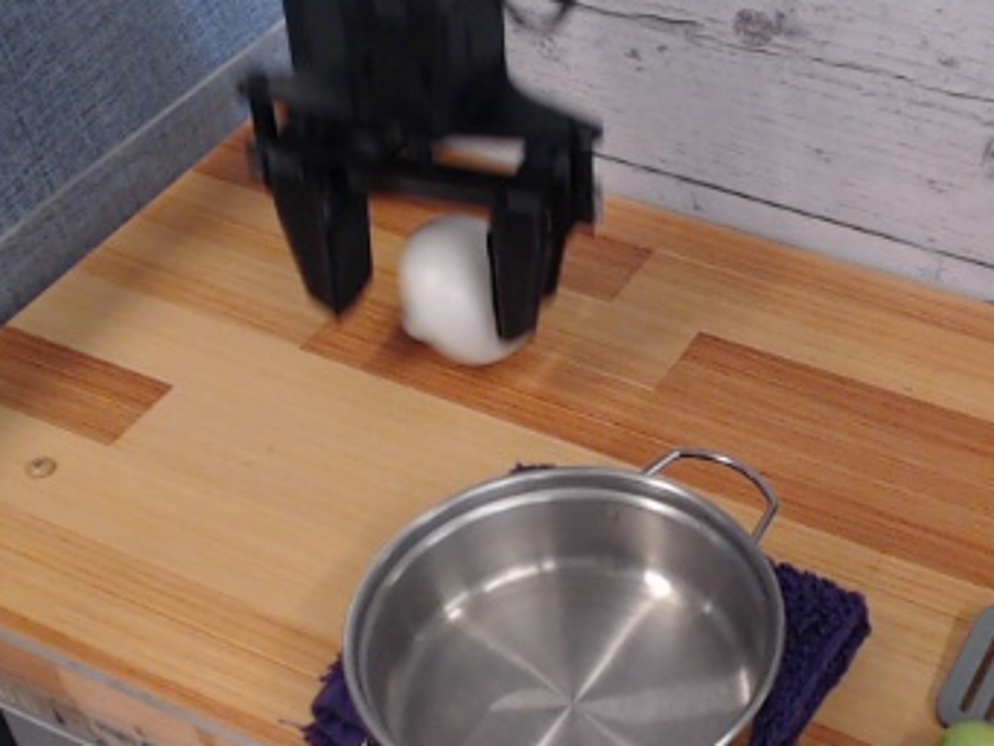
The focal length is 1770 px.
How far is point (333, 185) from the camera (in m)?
0.493
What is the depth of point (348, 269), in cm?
51.8
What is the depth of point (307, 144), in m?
0.483
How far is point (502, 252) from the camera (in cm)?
48.0
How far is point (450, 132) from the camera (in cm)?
46.3
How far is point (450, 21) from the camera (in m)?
0.447
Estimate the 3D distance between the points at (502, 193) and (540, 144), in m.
0.019
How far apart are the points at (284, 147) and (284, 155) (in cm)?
0.3
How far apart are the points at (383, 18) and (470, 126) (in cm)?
3.6
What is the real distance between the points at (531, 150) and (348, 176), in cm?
5.3
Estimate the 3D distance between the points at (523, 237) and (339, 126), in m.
0.068
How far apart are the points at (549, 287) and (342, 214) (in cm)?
6.2
